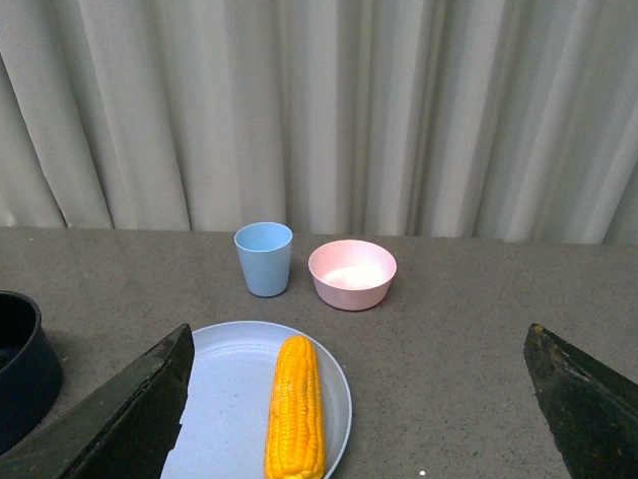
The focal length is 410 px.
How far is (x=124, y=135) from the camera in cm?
61.1

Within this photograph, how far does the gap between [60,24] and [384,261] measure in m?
0.564

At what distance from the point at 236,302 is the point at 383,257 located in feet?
0.701

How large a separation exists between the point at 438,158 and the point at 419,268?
0.188 metres

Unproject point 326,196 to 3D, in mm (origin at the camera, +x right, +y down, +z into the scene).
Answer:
(12, -73, 684)

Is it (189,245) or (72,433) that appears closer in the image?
(72,433)

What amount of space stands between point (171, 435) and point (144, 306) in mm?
495

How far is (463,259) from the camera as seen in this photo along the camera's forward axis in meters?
0.638

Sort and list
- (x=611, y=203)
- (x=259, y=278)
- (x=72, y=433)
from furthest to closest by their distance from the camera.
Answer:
1. (x=611, y=203)
2. (x=259, y=278)
3. (x=72, y=433)

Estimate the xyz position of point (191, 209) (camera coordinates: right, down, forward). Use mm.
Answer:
(-226, -53, 713)

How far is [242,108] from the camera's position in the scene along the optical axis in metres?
0.594

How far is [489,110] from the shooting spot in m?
0.607

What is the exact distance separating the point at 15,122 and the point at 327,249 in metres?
0.522

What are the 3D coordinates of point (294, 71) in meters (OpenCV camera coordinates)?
(-0.036, -0.250, 0.603)

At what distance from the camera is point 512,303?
21.23 inches

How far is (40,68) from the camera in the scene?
561 mm

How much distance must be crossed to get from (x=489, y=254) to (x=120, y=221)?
25.21 inches

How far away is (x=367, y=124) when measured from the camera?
2.148ft

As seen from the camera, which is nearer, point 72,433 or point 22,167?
point 72,433

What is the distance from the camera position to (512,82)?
2.002 ft

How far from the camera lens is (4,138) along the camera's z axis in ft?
2.067

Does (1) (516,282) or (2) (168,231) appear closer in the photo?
(1) (516,282)

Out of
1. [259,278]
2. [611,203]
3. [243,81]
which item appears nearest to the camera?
[259,278]
